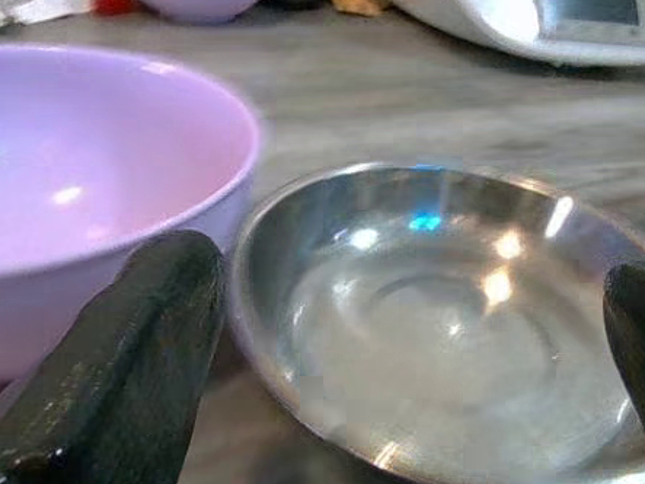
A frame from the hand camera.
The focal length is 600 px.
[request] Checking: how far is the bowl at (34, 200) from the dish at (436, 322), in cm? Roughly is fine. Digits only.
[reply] 15
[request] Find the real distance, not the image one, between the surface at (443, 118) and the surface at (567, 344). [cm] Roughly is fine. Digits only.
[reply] 21
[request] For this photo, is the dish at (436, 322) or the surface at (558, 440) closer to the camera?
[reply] surface at (558, 440)
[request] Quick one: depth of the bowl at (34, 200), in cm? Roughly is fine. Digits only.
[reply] 22
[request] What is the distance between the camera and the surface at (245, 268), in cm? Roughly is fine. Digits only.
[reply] 19
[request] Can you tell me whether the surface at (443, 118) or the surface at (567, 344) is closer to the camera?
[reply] surface at (567, 344)
